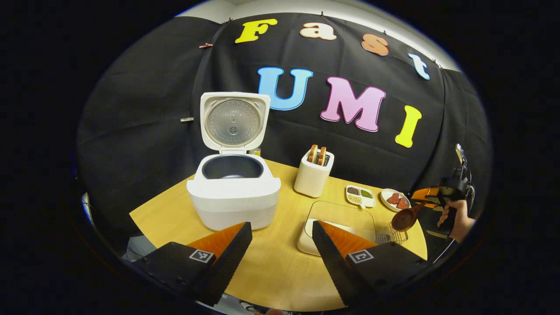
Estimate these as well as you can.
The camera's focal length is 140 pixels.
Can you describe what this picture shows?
A fisheye view shows two gripper fingers in front of a wooden table with an open white rice cooker, a toaster holding bread and some small dishes, with a black curtain lettered "Fast UMI" behind.
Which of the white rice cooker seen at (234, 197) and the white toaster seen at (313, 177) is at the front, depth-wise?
white rice cooker
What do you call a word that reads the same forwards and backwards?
It is called a palindrome.
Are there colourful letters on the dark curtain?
Yes, there are colourful letters on the dark curtain.
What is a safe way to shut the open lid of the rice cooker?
Press it down gently from the top.
